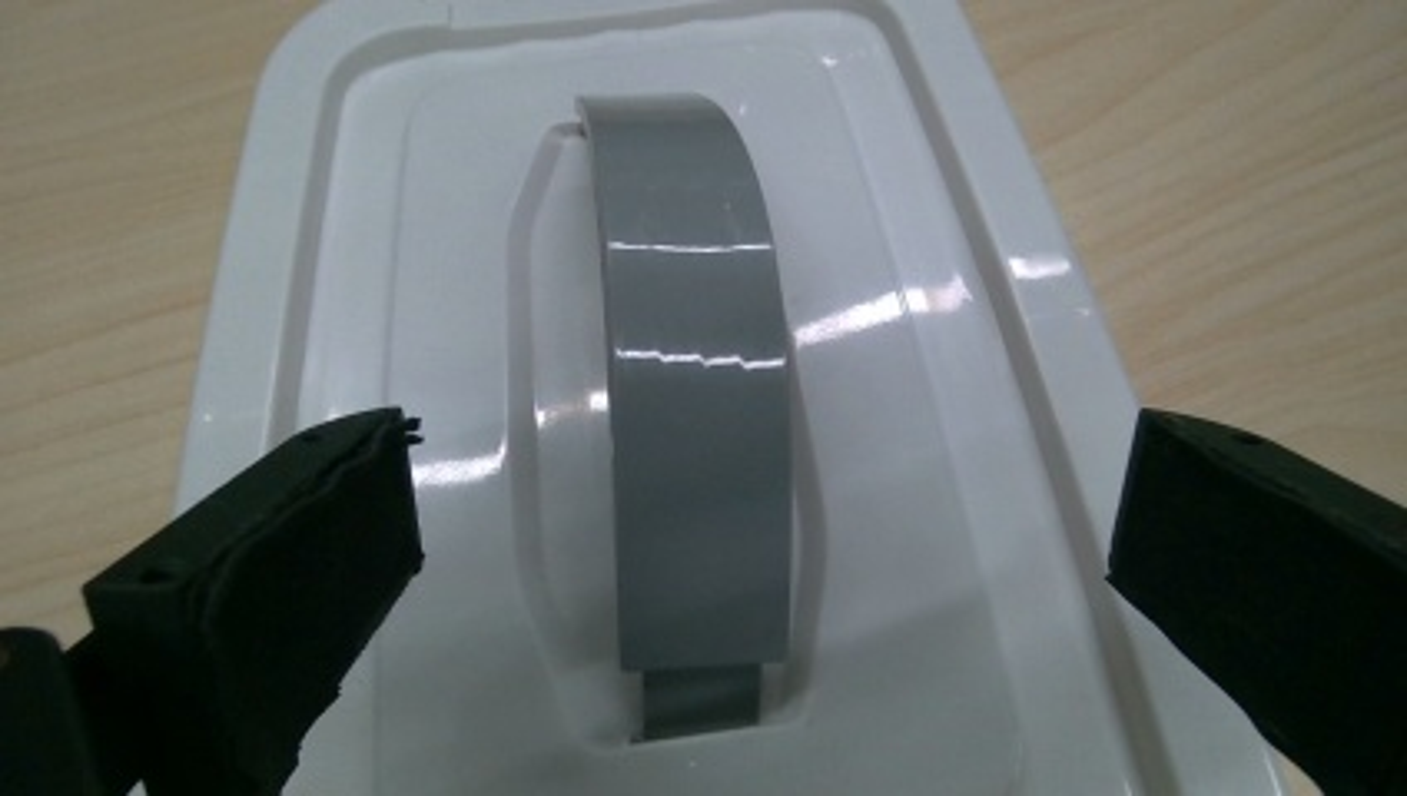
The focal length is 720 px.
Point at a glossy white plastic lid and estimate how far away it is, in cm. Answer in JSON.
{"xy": [973, 681], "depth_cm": 12.0}
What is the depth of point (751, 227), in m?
0.106
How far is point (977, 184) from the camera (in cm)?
15.6
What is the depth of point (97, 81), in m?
0.185
